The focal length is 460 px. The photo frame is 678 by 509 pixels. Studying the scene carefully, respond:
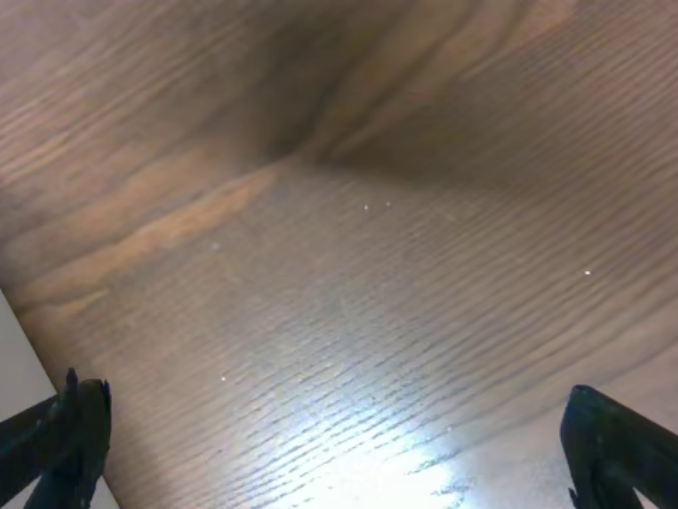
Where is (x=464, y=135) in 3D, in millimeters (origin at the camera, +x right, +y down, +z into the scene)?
(63, -60, 230)

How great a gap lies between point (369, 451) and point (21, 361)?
0.607 ft

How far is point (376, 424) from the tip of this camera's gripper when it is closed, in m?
0.150

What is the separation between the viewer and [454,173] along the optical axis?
0.231 metres

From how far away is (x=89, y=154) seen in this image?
0.799ft

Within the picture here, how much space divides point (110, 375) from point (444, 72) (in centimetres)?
23.5

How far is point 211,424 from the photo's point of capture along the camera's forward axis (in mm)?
239

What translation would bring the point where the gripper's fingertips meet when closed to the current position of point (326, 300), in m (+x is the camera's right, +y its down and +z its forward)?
(-0.005, -0.011, 0.140)

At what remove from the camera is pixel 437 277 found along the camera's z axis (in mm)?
232

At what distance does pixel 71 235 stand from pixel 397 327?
0.181 meters

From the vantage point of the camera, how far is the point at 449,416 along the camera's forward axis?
9.12 inches

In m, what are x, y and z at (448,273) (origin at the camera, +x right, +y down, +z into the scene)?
(0.055, 0.010, 0.231)

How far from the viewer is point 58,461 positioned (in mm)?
79

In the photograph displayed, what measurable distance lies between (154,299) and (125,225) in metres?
0.042

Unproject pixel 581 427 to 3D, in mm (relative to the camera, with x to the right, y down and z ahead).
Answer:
(47, 34, 89)

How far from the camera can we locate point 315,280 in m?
0.235

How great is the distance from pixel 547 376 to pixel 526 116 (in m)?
0.130

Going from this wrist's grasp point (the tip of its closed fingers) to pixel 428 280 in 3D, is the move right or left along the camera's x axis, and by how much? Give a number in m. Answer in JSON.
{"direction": "right", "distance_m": 0.046}

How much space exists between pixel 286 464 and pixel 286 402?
32 millimetres

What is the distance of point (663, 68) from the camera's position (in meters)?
0.224

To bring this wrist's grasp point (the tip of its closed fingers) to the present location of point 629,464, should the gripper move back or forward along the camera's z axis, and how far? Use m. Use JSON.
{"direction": "back", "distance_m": 0.020}

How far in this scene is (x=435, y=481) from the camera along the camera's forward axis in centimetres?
23.2
